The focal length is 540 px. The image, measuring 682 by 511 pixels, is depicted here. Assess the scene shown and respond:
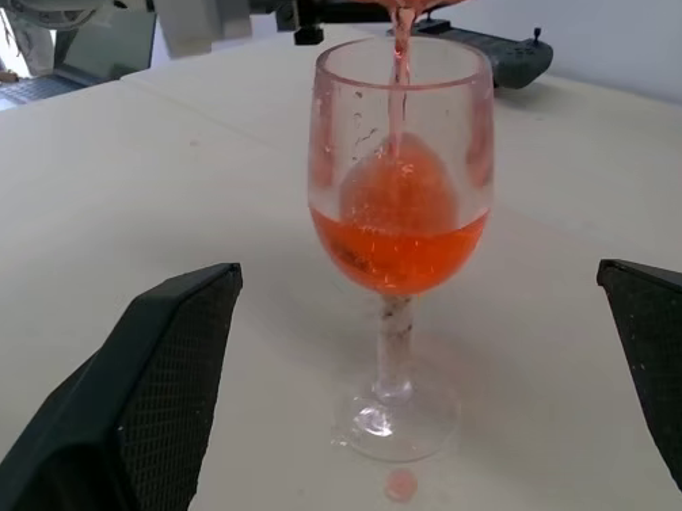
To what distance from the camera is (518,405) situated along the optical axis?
0.266m

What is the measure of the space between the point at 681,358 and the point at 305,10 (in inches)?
6.95

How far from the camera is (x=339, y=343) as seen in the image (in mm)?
307

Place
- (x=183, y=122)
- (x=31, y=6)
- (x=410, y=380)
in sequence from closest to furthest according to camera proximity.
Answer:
(x=31, y=6)
(x=410, y=380)
(x=183, y=122)

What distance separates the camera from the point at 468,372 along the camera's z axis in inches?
11.24

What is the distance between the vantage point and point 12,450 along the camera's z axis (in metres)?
0.060

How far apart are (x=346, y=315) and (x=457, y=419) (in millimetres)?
94

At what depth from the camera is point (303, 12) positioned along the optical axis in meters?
0.201

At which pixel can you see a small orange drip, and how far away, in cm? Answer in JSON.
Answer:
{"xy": [403, 485], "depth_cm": 23.7}

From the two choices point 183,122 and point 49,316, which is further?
point 183,122

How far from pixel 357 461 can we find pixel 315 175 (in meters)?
0.136

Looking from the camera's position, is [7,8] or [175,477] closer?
[175,477]

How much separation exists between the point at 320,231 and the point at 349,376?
0.116 m

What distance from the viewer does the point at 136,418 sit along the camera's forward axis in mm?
63

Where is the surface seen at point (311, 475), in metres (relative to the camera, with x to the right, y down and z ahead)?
(-0.013, 0.098, 0.243)

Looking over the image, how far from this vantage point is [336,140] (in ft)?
0.565

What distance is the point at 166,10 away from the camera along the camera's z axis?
17.6cm

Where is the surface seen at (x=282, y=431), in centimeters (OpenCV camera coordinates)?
(-2.8, 8.4, 26.2)

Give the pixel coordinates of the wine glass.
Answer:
(403, 195)
